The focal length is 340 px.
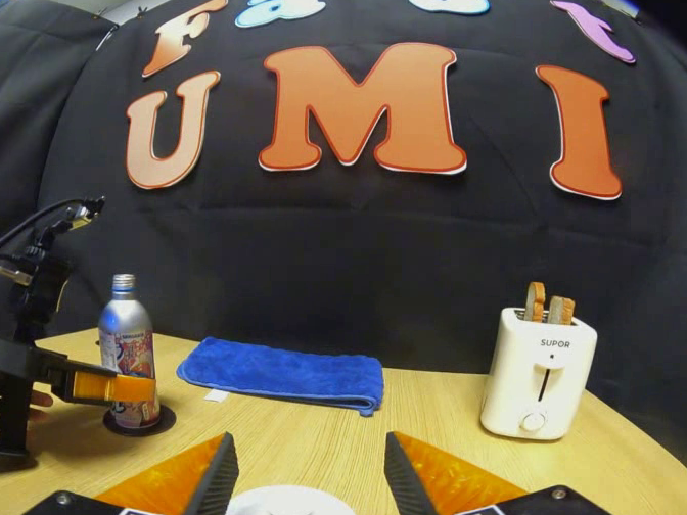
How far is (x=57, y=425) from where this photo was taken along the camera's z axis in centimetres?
22.0

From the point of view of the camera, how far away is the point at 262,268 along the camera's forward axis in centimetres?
58.5

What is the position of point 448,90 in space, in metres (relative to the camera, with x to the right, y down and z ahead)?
(0.188, -0.333, 0.475)

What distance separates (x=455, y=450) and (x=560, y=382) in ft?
0.484

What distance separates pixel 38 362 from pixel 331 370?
1.376ft

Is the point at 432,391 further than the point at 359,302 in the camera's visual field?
No

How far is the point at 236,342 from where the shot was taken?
2.004ft

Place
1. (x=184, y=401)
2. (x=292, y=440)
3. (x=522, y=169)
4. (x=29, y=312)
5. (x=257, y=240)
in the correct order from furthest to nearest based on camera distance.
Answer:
(x=257, y=240), (x=522, y=169), (x=184, y=401), (x=292, y=440), (x=29, y=312)

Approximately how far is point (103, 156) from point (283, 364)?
2.500ft

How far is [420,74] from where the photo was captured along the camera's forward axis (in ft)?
1.582

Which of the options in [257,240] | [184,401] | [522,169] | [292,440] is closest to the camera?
[292,440]

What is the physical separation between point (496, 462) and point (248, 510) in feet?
0.890

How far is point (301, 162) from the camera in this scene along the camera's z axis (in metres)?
0.548

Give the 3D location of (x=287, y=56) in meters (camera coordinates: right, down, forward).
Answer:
(-0.094, -0.470, 0.536)

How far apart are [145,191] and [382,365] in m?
0.658

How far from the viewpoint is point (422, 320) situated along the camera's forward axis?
0.535m

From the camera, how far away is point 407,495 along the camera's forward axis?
8.9cm

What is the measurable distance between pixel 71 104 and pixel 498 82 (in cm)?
124.5

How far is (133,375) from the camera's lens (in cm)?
26.0

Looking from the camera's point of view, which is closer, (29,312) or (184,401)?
(29,312)

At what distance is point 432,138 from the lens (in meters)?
0.493

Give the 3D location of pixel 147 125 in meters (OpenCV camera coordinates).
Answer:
(-0.447, -0.382, 0.617)

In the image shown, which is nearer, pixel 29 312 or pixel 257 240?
pixel 29 312
